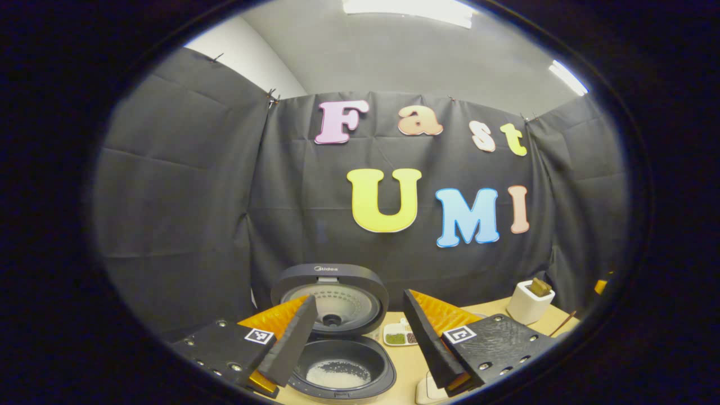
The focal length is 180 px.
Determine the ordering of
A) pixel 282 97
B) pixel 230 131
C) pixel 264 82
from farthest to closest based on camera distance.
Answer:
pixel 264 82 > pixel 282 97 > pixel 230 131

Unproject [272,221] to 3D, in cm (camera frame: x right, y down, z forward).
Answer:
(-45.4, 10.4, 83.9)

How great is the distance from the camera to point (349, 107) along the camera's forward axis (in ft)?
3.16

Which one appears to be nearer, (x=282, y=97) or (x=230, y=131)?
(x=230, y=131)

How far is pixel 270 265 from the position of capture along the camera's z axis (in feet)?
2.62

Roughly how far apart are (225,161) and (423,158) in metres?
1.03

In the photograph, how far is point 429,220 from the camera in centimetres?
80.8

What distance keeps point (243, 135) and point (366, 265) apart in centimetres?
104.4

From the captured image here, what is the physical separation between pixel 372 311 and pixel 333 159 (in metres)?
0.79

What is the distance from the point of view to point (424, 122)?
907mm

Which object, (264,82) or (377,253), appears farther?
(264,82)

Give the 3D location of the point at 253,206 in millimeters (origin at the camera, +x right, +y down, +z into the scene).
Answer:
(-589, 20, 858)

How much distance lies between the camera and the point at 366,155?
0.89 metres

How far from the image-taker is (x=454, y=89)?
1.89 meters

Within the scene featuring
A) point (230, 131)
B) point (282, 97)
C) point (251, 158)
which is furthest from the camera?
point (282, 97)

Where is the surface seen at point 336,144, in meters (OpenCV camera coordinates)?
(-0.133, -0.358, 0.911)

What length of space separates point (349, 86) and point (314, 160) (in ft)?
8.07

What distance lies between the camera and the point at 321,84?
2.39 meters

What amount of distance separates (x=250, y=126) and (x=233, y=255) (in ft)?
2.76

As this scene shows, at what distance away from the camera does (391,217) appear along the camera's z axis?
801mm

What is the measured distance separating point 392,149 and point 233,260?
103.8 cm

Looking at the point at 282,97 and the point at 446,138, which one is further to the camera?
the point at 282,97

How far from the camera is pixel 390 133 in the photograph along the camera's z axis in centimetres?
91.0
